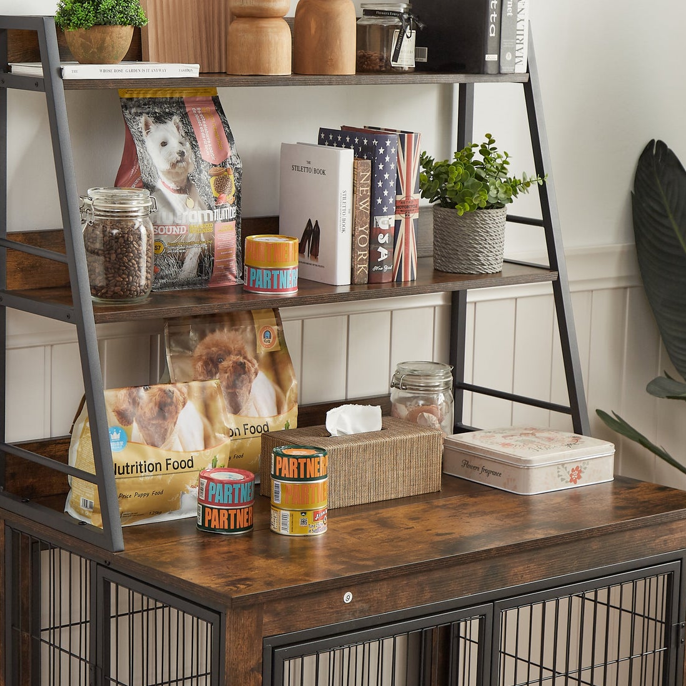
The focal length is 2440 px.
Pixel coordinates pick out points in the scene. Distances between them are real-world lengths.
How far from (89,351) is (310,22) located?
0.85 metres

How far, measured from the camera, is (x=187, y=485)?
394 centimetres

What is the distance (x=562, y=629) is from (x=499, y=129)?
121cm

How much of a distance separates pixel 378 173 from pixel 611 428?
1.29 meters

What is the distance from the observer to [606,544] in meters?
4.08

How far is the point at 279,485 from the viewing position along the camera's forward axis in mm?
3742

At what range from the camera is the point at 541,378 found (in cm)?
549

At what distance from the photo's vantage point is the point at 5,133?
394cm

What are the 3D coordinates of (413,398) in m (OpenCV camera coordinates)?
(0.13, 0.10, 4.58)

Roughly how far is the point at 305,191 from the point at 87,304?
0.77 metres

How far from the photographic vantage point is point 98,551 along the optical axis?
145 inches

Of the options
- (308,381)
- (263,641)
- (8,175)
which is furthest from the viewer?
(308,381)

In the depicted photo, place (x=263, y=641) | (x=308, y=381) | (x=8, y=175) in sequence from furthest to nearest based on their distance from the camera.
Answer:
(x=308, y=381) → (x=8, y=175) → (x=263, y=641)

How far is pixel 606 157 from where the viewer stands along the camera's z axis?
5467 millimetres

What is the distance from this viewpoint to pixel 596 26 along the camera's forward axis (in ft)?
17.5

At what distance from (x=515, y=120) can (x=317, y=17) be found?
1125 mm

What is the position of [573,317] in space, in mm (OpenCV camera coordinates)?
(493, -54, 5214)

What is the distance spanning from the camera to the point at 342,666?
4.96m

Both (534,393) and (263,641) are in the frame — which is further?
(534,393)

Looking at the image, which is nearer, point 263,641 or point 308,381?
point 263,641

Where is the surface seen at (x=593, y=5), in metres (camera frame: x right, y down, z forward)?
(0.54, -0.73, 5.29)

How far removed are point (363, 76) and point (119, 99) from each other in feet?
1.41
